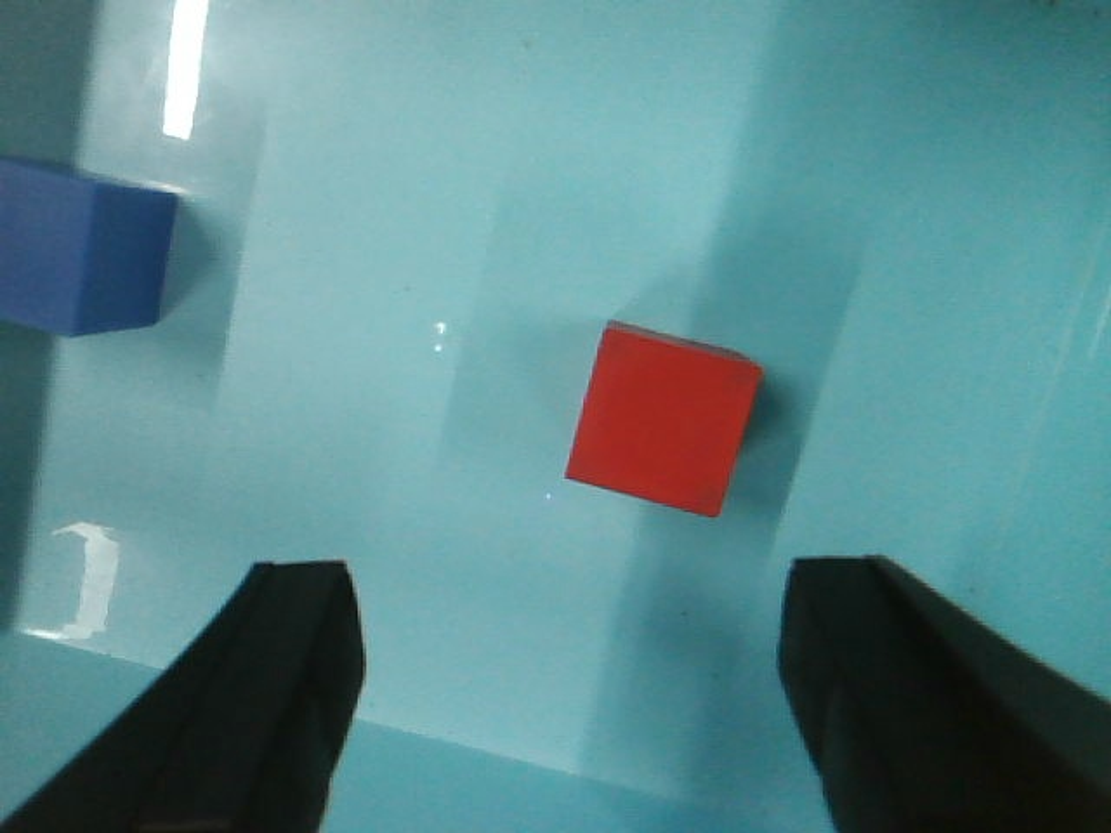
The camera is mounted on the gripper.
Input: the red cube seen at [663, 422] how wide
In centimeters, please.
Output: ~3.5 centimeters
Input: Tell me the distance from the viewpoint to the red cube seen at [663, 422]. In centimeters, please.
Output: ~18.6 centimeters
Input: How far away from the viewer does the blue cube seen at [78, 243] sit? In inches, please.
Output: ~7.7 inches
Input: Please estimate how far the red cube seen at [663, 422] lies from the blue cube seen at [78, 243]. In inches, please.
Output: ~5.4 inches
